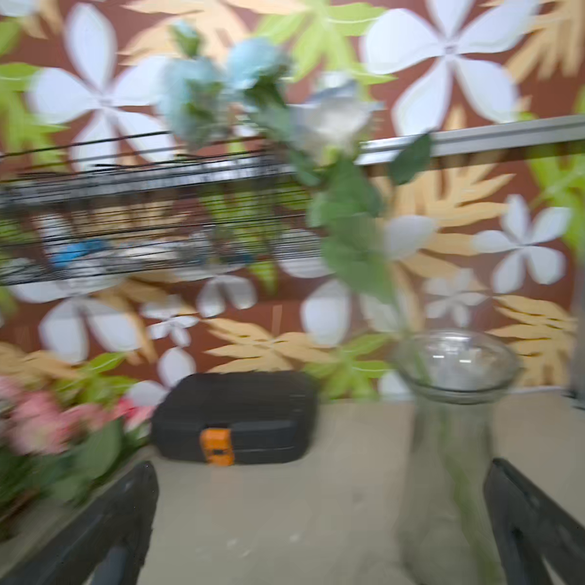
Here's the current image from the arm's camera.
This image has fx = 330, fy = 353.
the black case seen at (263, 405) distance (gripper tips) - 41 cm
forward gap from the fingertips along the gripper's axis to the vase seen at (455, 366) - 15 cm
L/R of the vase seen at (455, 366) w.r.t. gripper - Right
